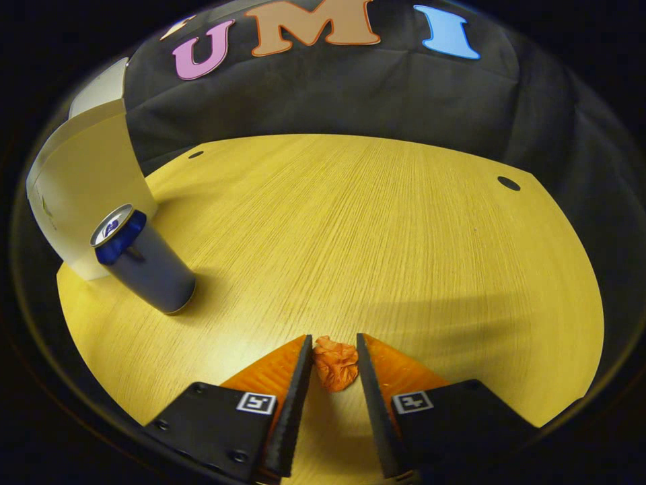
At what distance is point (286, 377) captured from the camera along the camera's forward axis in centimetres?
8.6

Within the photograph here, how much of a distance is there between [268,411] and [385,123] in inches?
28.27

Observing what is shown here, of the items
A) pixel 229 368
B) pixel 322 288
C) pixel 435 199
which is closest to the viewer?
pixel 229 368

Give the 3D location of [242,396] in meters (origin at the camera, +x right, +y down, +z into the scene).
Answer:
(-0.033, 0.066, 0.061)

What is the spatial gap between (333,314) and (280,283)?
0.189 feet

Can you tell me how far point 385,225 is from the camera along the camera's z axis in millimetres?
235

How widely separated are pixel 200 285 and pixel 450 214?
30.0 centimetres

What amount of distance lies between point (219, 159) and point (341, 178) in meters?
0.372

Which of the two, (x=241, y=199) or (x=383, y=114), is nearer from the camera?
(x=241, y=199)

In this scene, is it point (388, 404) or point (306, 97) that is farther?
point (306, 97)

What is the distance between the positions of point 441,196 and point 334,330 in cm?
25.6

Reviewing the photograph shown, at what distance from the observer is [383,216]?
24.8 centimetres

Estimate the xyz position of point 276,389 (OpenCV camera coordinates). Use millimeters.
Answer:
(-21, 72, 76)

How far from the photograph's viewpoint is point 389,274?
0.182 metres

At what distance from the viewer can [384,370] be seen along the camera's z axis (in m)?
0.091

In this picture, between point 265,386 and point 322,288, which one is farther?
point 322,288

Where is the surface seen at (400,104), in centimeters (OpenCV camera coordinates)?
(21.4, -45.9, 49.4)

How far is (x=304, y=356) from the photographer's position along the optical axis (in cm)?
10.9

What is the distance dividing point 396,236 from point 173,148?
0.992m

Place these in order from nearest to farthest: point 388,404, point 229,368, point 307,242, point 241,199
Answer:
point 388,404, point 229,368, point 307,242, point 241,199

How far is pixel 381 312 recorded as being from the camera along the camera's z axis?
15.5 cm

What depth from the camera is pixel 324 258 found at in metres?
0.205

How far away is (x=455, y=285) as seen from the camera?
0.538 feet
